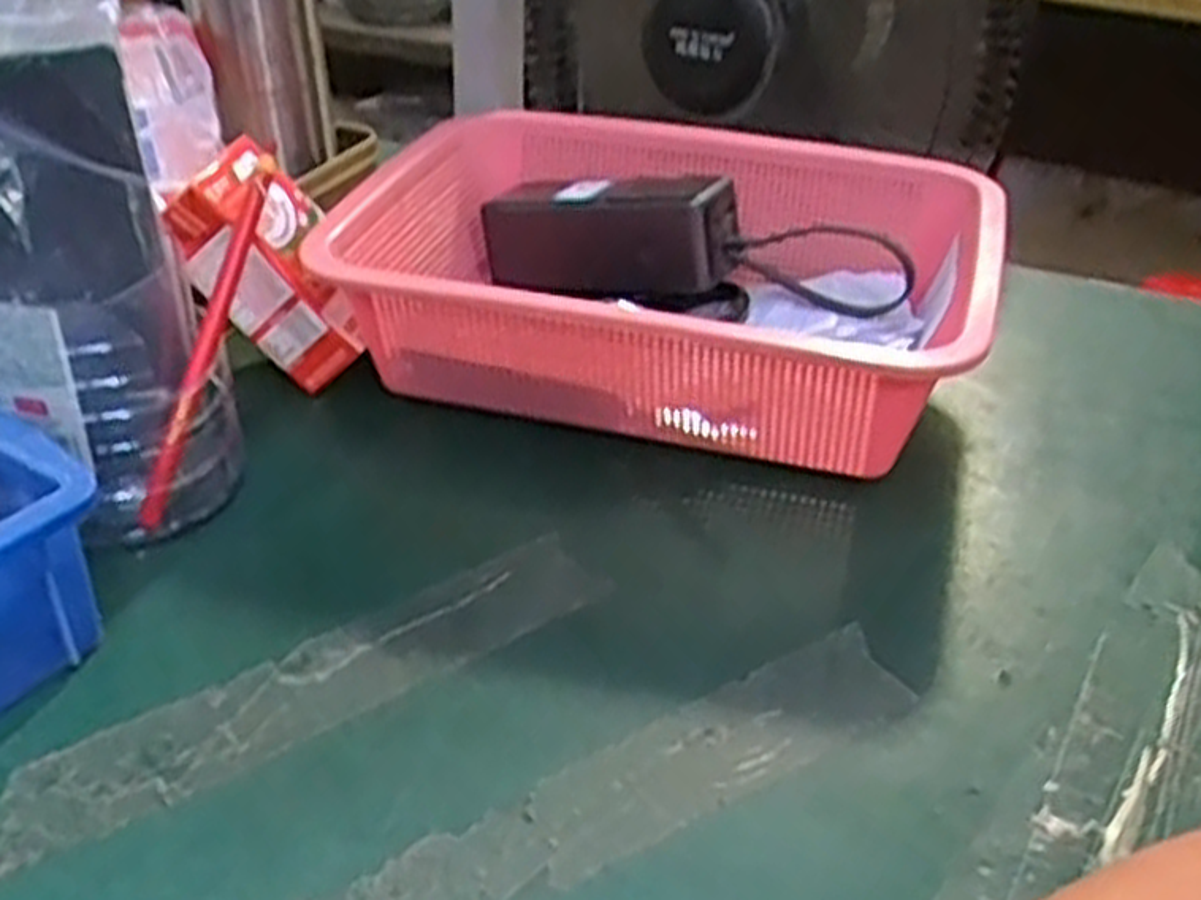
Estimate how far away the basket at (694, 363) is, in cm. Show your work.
Edge pixels: (314, 228), (994, 341)
True size across the line of sight ≈ 34.2 cm
Apparent size = sqrt((994 - 314)^2 + (341 - 228)^2) = 689 px
Focal length ≈ 1250 px
Distance from the camera = focal length * true size / apparent size = 1250 * 34.2 / 689 = 62.0 cm
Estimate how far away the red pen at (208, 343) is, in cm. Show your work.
Edge pixels: (269, 153), (145, 531)
True size across the line of sight ≈ 16.1 cm
Apparent size = sqrt((269 - 145)^2 + (531 - 153)^2) = 398 px
Distance from the camera = focal length * true size / apparent size = 1250 * 16.1 / 398 = 50.6 cm
